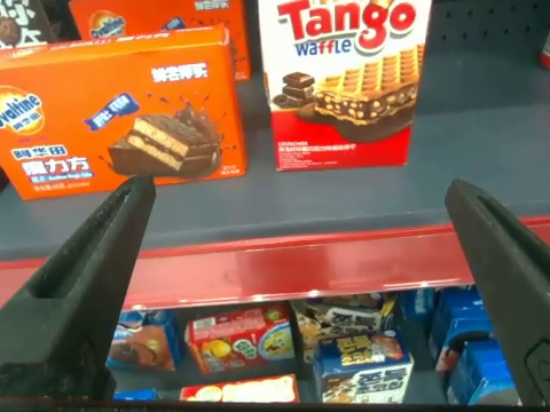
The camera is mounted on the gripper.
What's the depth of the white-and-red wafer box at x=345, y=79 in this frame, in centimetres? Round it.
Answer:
25 centimetres.
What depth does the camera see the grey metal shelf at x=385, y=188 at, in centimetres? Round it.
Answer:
27 centimetres.
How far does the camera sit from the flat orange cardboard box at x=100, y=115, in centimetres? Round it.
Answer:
25 centimetres.
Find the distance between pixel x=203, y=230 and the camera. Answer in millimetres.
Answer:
247 millimetres.
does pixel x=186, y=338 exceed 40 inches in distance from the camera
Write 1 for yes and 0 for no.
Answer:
0
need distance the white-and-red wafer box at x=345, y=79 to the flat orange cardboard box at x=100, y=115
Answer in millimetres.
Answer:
162 millimetres.
